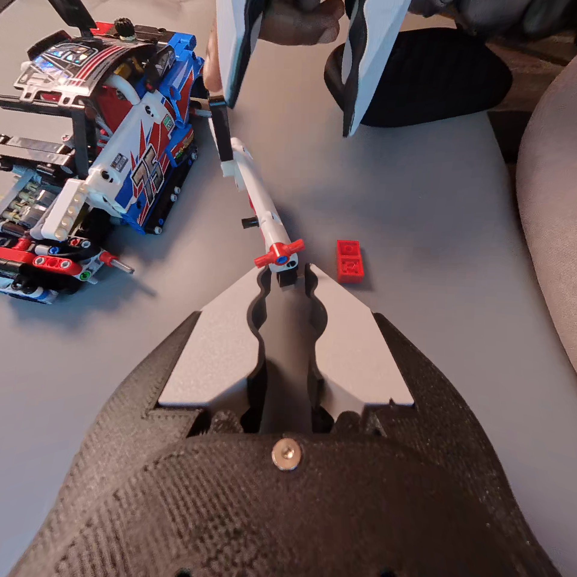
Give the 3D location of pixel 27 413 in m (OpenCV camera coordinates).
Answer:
(-0.146, 0.070, 0.136)

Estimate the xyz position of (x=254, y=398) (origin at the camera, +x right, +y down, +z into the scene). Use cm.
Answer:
(-1.0, 3.3, 7.4)

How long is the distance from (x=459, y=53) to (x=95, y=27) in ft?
1.091

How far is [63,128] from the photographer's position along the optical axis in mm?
227

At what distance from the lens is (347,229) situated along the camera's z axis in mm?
190

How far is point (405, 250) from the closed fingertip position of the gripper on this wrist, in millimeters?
94

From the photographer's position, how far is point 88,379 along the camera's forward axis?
0.144 m

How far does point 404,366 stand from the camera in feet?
0.242

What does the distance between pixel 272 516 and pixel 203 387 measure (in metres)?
0.035

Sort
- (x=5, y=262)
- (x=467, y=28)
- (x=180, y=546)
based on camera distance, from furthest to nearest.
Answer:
(x=467, y=28) → (x=5, y=262) → (x=180, y=546)

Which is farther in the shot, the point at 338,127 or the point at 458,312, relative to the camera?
the point at 338,127

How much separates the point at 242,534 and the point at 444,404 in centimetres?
5.5

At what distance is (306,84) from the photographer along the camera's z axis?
0.261 m

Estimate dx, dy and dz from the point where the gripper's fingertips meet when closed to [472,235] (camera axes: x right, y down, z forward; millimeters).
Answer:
(144, -27, 37)

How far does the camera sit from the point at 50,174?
0.142m

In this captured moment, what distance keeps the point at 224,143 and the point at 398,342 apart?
0.133m

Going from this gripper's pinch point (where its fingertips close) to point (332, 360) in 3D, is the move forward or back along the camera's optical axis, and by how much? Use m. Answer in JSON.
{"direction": "back", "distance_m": 0.077}

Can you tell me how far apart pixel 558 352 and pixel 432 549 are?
0.620ft

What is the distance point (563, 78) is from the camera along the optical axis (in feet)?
0.569

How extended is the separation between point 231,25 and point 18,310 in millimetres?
207

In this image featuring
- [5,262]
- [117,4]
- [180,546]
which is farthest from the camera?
[117,4]

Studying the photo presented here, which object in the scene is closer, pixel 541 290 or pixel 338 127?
pixel 541 290

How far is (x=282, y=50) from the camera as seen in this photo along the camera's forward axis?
0.285 meters

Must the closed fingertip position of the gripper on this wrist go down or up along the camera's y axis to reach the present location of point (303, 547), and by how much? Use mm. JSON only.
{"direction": "down", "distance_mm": 56}

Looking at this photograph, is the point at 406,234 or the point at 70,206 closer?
the point at 70,206

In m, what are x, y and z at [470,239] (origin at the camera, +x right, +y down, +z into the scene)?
(0.141, -0.038, 0.188)

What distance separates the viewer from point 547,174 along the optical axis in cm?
17.3
